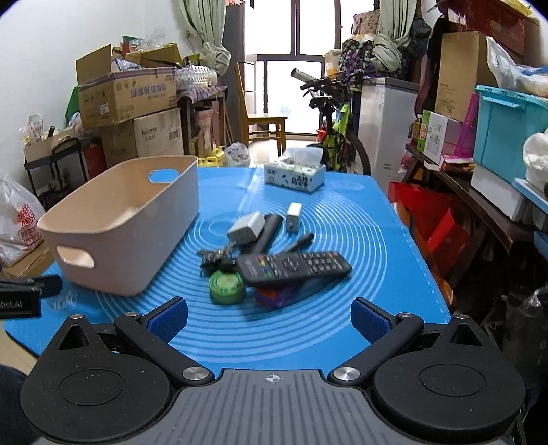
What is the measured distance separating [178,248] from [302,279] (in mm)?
226

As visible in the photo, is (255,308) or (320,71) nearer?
(255,308)

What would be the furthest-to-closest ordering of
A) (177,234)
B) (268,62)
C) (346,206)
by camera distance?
1. (268,62)
2. (346,206)
3. (177,234)

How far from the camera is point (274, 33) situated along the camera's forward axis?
2.395 metres

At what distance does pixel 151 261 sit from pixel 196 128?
4.777 feet

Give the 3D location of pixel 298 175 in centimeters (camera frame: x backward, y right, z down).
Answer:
(-59.5, 5.7, -15.5)

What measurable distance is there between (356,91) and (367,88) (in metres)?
0.266

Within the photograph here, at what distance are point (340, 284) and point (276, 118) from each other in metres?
1.923

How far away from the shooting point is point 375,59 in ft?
4.845

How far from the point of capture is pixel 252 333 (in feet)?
0.919

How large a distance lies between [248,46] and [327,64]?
91.2cm

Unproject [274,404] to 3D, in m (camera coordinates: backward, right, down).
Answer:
(-0.048, 0.000, 0.036)

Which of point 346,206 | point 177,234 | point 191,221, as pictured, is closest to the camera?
point 177,234

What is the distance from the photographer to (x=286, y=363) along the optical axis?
0.247 m

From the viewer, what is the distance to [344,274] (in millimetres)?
365

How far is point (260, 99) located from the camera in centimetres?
291.7

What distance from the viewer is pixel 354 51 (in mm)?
1637

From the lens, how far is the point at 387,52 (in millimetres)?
1394

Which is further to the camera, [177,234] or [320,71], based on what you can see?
[320,71]

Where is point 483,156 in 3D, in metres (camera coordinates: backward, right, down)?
(-0.587, 0.679, -0.272)

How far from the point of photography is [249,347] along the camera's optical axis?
10.40 inches

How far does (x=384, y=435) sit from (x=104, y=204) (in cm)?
55.5

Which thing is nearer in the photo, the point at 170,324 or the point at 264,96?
the point at 170,324
